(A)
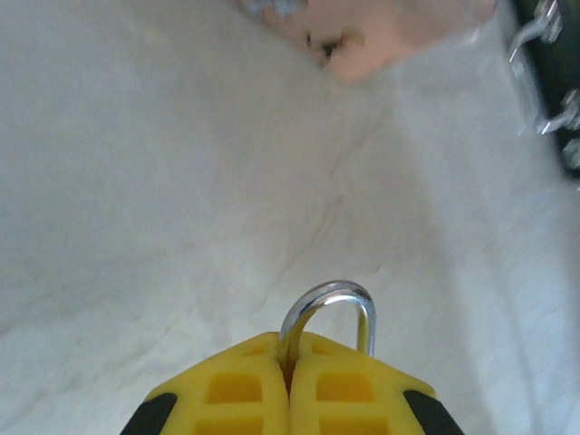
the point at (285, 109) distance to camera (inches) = 7.8
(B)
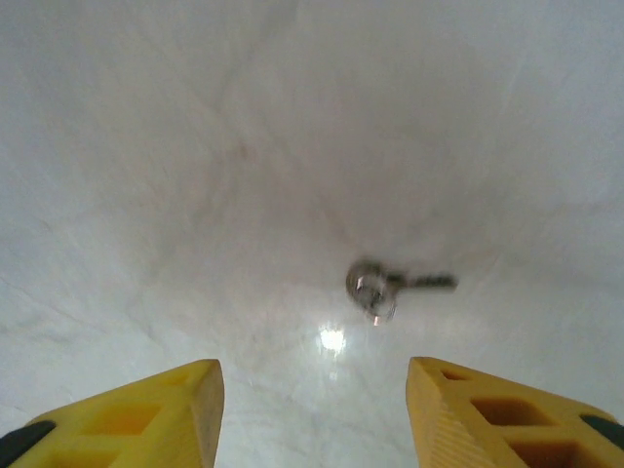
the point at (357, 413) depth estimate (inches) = 5.6
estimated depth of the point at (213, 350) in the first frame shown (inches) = 6.7
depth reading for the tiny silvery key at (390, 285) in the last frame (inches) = 4.9
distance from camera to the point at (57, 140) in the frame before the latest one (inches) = 5.4
